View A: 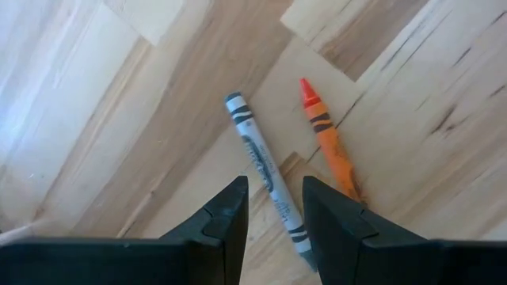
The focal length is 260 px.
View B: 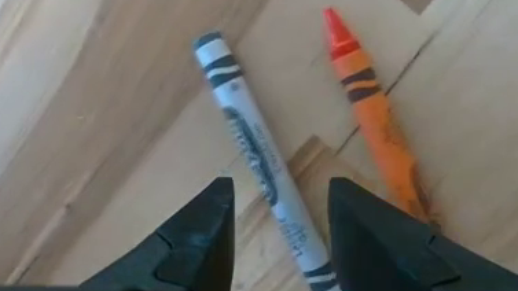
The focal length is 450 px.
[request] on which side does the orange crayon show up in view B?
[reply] right
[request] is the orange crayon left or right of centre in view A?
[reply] right
